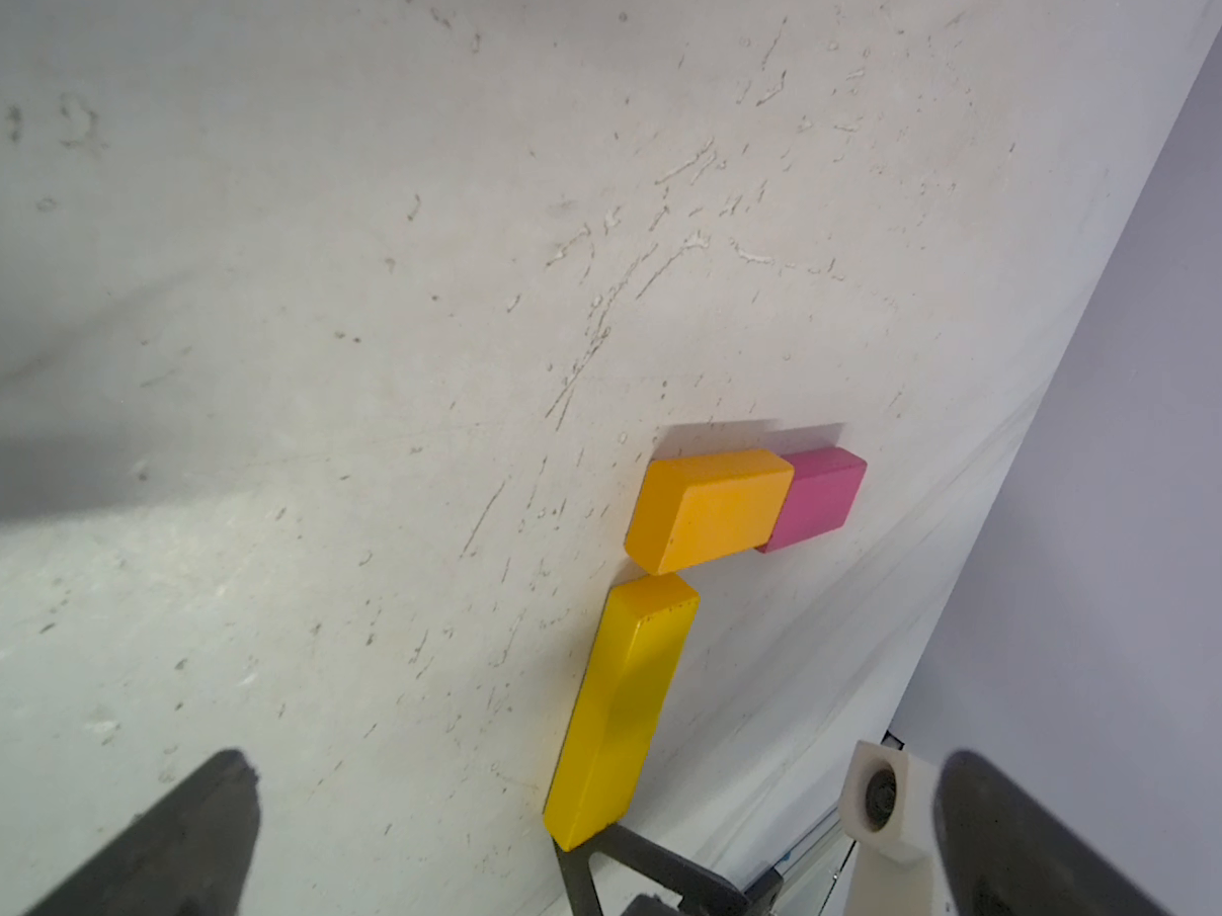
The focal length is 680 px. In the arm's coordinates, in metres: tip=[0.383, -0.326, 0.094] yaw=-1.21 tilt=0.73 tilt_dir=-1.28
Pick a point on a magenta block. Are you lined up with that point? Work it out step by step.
Magenta block: at (825, 485)
Spot straight below the gripper: (373, 528)
Offset right in the image ≈ 0.162 m
Offset up in the image ≈ -0.059 m, ignoring height (the point only appears above the landing spot because of the viewpoint)
Image right, in the arm's axes = (cos(yaw), sin(yaw)) = (cos(-1.21), sin(-1.21)) = (0.353, -0.936)
Image up, in the arm's axes = (-sin(yaw), cos(yaw)) = (0.936, 0.353)
Move = offset right · image right + offset up · image up = 0.162 · (0.353, -0.936) + (-0.059) · (0.936, 0.353) = (0.002, -0.172) m
Target = tip + move = (0.383, -0.326) + (0.002, -0.172) = (0.385, -0.498) m
Length of the move = √(0.002² + (-0.172)²) = 0.172 m
Lined up (within 0.02 m)? 0.172 ≥ 0.02, so no
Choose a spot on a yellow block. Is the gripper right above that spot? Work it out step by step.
Yellow block: at (650, 607)
Spot straight below the gripper: (373, 528)
Offset right in the image ≈ 0.074 m
Offset up in the image ≈ -0.062 m
Image right, in the arm's axes = (cos(yaw), sin(yaw)) = (cos(-1.21), sin(-1.21)) = (0.353, -0.936)
Image up, in the arm's axes = (-sin(yaw), cos(yaw)) = (0.936, 0.353)
Move = offset right · image right + offset up · image up = 0.074 · (0.353, -0.936) + (-0.062) · (0.936, 0.353) = (-0.032, -0.091) m
Target = tip + move = (0.383, -0.326) + (-0.032, -0.091) = (0.351, -0.417) m
Length of the move = √((-0.032)² + (-0.091)²) = 0.096 m
Lined up (within 0.02 m)? 0.096 ≥ 0.02, so no
